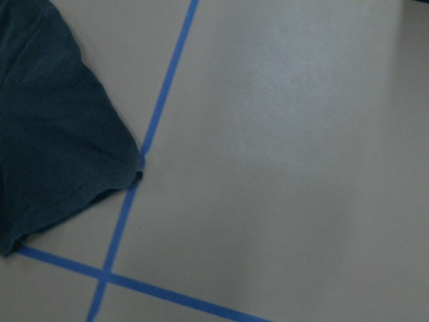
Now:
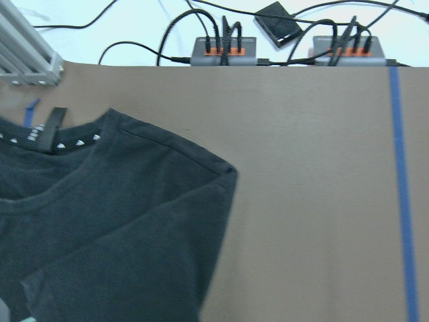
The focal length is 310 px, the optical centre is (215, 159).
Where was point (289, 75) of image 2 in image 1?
out of view
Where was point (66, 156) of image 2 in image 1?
out of view
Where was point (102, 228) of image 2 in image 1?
out of view
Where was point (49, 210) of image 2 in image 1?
out of view
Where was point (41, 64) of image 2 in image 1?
out of view
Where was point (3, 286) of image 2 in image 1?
out of view
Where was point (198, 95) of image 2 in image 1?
out of view
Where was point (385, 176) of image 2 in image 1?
[189, 47]
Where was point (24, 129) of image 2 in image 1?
out of view
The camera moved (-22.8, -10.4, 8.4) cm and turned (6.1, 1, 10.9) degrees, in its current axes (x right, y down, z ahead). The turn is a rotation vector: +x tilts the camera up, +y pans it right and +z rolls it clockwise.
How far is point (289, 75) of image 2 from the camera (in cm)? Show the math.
In image 1: out of view, so can't triangulate
Depth by eye ≈ 34.8 cm
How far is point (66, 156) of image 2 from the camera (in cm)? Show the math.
In image 1: out of view, so can't triangulate
Depth by eye ≈ 33.4 cm
